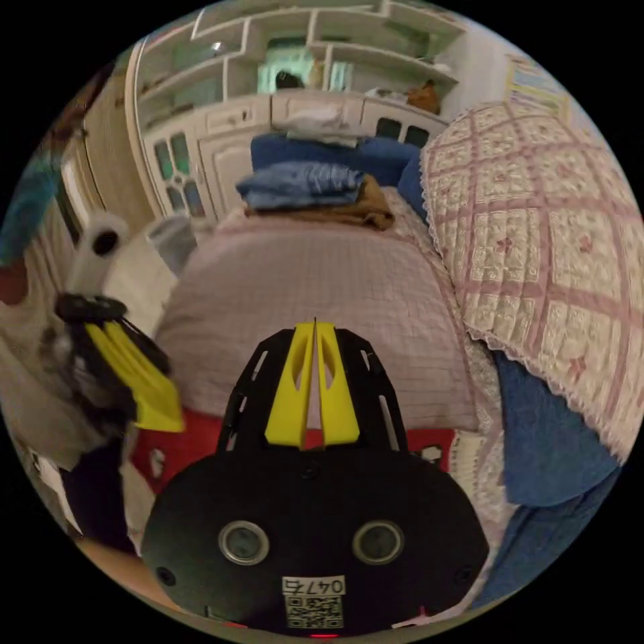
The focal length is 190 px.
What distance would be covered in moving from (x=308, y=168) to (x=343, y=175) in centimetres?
16.7

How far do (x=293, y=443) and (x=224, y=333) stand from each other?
0.955 feet

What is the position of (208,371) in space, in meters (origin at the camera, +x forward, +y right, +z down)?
(0.260, -0.183, 0.074)

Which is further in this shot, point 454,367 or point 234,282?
point 234,282

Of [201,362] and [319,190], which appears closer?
[201,362]

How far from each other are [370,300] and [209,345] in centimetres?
30.2

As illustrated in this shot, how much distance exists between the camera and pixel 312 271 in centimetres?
37.8

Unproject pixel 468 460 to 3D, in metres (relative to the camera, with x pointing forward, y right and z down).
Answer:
(0.189, 0.220, 0.206)

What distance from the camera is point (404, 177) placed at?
1.977 feet

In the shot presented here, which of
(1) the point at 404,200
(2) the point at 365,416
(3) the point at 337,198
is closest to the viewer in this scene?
(2) the point at 365,416

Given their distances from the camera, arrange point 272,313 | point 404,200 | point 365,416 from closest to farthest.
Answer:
point 365,416 < point 272,313 < point 404,200

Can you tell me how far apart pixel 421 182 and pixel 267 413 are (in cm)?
71.2

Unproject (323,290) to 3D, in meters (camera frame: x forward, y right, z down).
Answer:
(0.353, -0.002, -0.066)

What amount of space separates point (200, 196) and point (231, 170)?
1.243 feet

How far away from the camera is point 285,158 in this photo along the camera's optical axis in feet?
2.096

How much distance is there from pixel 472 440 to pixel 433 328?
0.693 ft

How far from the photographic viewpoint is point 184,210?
3.788 ft

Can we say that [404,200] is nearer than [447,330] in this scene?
No

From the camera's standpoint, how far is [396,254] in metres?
0.426

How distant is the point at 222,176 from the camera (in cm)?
102.6

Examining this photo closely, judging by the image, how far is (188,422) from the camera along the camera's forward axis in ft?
0.687

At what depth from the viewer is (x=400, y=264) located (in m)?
0.408

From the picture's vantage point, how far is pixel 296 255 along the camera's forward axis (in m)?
0.402
